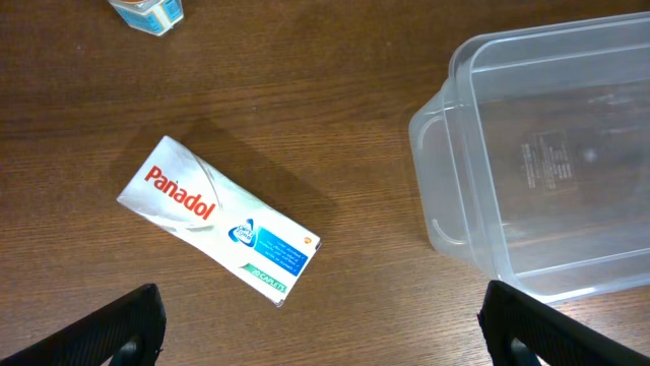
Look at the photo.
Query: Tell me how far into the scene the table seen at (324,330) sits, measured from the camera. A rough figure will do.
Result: ~23cm
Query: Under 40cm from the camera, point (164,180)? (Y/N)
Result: Y
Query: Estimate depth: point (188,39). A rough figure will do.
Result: ~24cm
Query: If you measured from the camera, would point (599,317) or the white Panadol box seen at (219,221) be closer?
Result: the white Panadol box seen at (219,221)
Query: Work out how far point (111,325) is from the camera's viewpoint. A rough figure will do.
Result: ~7cm
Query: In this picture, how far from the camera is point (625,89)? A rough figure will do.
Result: ~28cm
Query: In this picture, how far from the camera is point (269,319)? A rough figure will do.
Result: ~23cm
